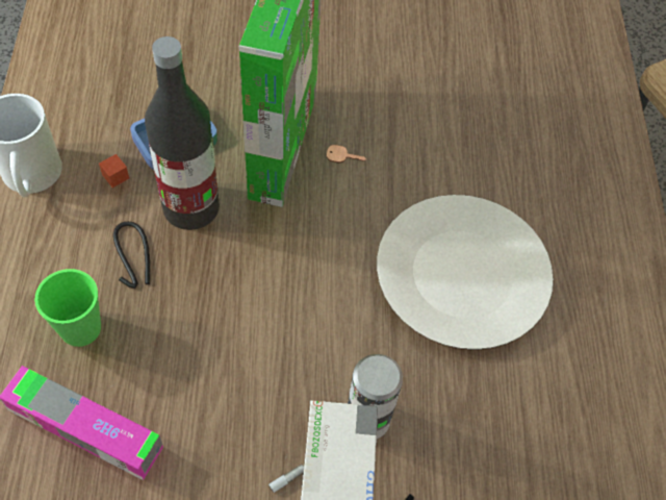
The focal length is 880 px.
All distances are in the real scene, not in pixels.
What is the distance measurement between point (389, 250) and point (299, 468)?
0.31 metres

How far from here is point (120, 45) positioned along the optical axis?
4.371 ft

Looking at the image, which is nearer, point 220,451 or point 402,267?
point 220,451

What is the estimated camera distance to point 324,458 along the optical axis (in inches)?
28.05

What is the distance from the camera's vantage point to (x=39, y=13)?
1358mm

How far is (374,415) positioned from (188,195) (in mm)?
473

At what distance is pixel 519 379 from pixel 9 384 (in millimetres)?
601

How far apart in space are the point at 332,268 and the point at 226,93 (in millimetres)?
330

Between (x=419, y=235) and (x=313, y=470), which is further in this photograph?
(x=419, y=235)

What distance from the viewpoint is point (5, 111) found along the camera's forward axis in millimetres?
1153

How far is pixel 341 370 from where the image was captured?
1.08 meters

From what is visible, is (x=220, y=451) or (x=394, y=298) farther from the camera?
(x=394, y=298)

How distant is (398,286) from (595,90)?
0.47 m

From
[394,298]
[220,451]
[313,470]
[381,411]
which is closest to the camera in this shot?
[313,470]

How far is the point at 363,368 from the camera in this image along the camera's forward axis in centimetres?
93.6

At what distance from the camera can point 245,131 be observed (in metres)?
1.07

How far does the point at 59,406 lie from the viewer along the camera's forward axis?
99.3 centimetres

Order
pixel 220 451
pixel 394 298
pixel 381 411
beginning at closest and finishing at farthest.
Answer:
pixel 381 411, pixel 220 451, pixel 394 298

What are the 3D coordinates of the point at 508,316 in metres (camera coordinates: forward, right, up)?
(1.118, 0.222, -0.084)

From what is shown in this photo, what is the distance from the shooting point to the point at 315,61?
47.82 inches

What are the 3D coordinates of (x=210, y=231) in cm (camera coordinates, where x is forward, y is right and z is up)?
(117.1, -16.2, 2.4)

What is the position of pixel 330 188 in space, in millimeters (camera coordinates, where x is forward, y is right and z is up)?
(1217, -4, 85)

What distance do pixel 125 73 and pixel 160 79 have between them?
0.37 m
